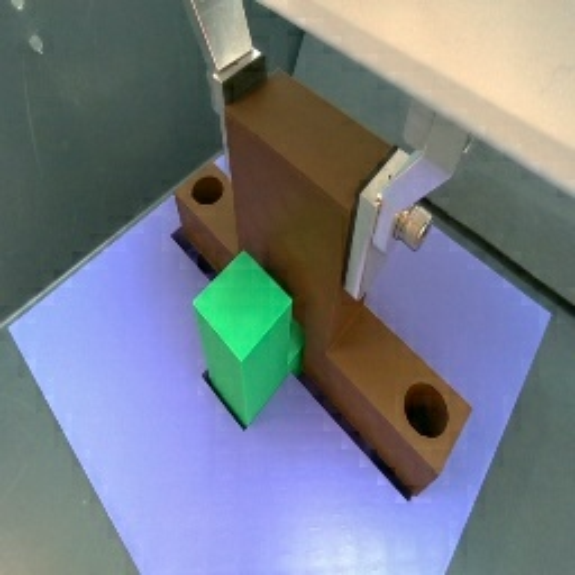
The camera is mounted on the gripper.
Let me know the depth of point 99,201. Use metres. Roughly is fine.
0.29

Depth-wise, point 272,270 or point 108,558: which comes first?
point 272,270

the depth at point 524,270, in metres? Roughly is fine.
0.30

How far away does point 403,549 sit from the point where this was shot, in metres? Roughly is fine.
0.15

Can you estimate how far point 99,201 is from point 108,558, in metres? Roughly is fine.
0.20

